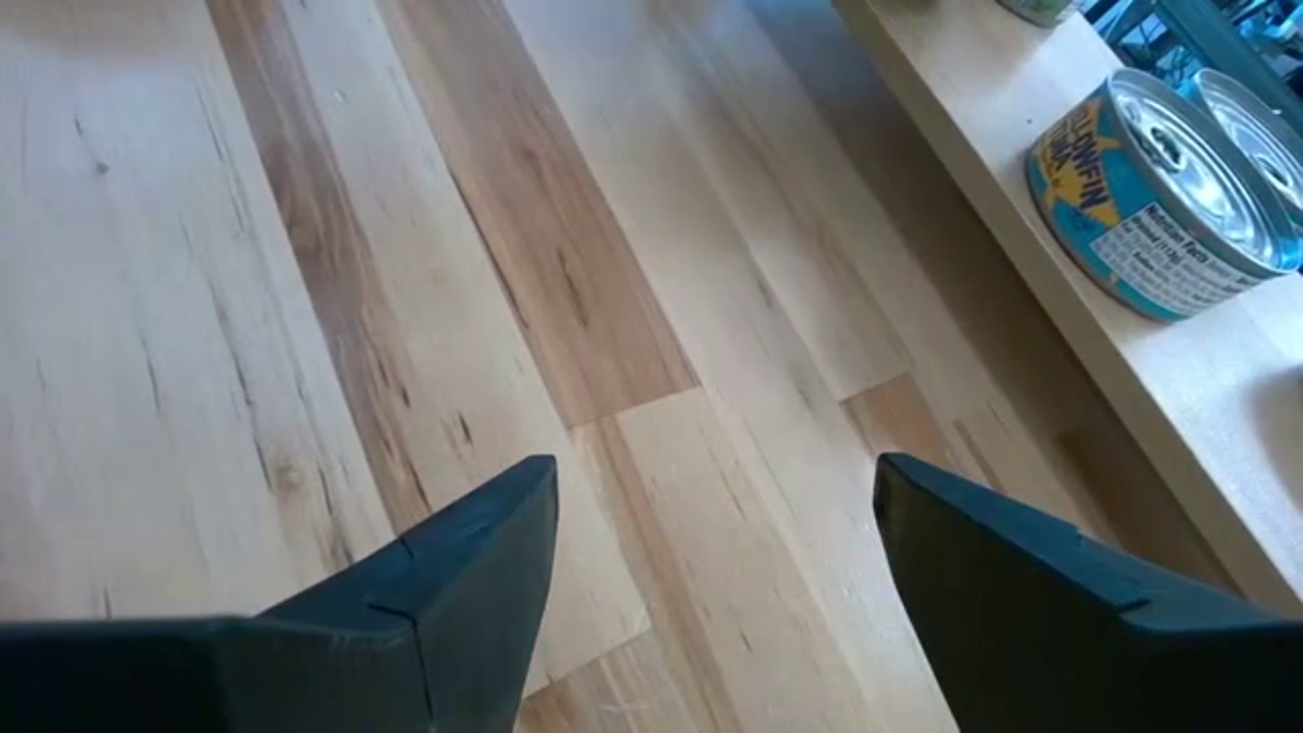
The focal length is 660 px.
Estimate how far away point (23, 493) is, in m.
0.111
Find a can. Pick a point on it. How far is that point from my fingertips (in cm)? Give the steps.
Where the fingertips would meet: pixel (728, 482), depth ≈ 10.9 cm
Can: pixel (1173, 227), depth ≈ 19.5 cm
Forward = object depth - fingertip depth = 19.5 - 10.9 = 8.6 cm
Right of the fingertips ≈ 14.1 cm
Down from the fingertips ≈ -6.1 cm
Distance = √(forward² + right² + down²) = √(8.6² + 14.1² + (-6.1)²) = 17.6 cm
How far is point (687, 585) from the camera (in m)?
0.156
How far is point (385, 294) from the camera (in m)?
0.157
